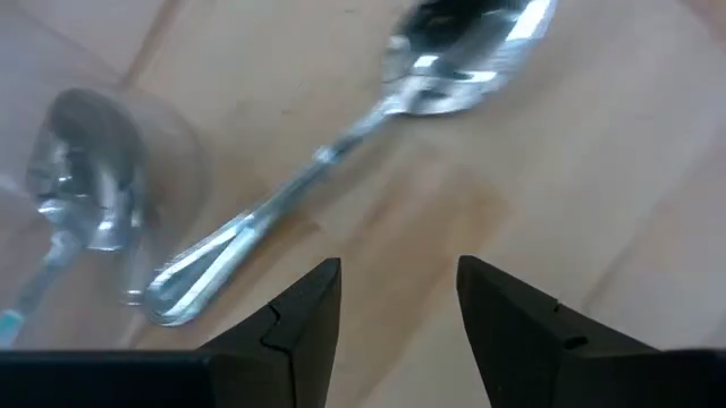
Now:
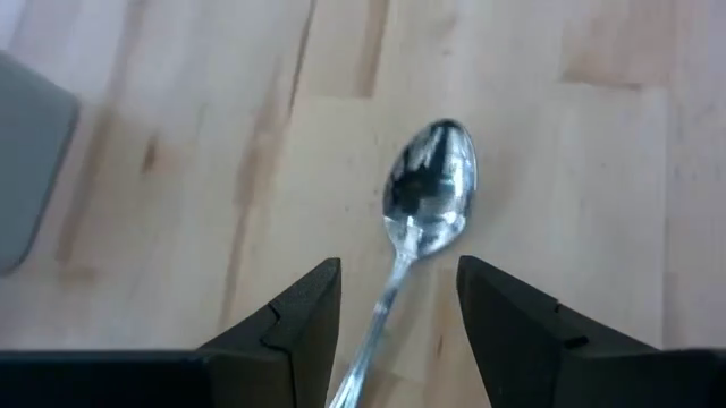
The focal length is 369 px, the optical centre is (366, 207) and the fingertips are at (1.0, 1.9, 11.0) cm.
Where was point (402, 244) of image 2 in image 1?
[396, 87]
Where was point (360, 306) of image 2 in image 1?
[305, 141]
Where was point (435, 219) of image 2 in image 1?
[456, 74]
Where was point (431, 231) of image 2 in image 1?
[443, 87]
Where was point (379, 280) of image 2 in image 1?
[342, 122]
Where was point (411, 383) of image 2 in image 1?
[326, 239]
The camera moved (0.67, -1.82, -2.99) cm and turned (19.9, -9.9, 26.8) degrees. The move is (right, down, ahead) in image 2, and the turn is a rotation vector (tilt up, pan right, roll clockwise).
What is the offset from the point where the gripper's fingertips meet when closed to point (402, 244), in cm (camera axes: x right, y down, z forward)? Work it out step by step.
Match in image 1: (396, 87)
Lens distortion: small
Corrected for the turn = (396, 87) rotated by (-19.9, 9.9, -26.8) degrees = (430, 199)
Parallax in y = 199 - 244 = -45 px
Pixels from centre = 199 - 207 = -8 px
Depth = (focal length · move down - pixels from centre · move ahead) / parallax = (369 · (-1.82) - (-8) · (-2.99)) / (-45) = (-671.58 - 23.92) / (-45) = -695.5 / (-45) = 15.5 cm
Right of the camera = (x - centre x) · depth / focal length = (402 - 366) · 15.5 / 369 = 1.5 cm
Down from the camera = (y - centre y) · depth / focal length = (244 - 207) · 15.5 / 369 = 1.6 cm
From the fingertips = (right, down, depth) - fingertips = (1.5, 1.6, 15.5) - (1.0, 1.9, 11.0) = (0.5, -0.3, 4.5) cm
If I closed now, would that point be between the fingertips? no
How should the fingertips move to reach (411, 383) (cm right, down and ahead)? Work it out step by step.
Match in image 1: (326, 239)
Lens distortion: small
Corrected for the turn = (326, 239) rotated by (-19.9, 9.9, -26.8) degrees = (440, 374)
Parallax in x = 440 - 411 = 29 px
Pixels from centre = 440 - 366 = 74 px
Depth = (focal length · move right - pixels from centre · move ahead) / parallax = (369 · 0.67 - 74 · (-2.99)) / 29 = (247.23 - (-221.26)) / 29 = 468.49 / 29 = 16.2 cm
Right of the camera = (x - centre x) · depth / focal length = (411 - 366) · 16.2 / 369 = 2.0 cm
Down from the camera = (y - centre y) · depth / focal length = (383 - 207) · 16.2 / 369 = 7.7 cm
From the fingertips = (right, down, depth) - fingertips = (2.0, 7.7, 16.2) - (1.0, 1.9, 11.0) = (1.0, 5.8, 5.2) cm
If I closed now, would that point be between the fingertips? no
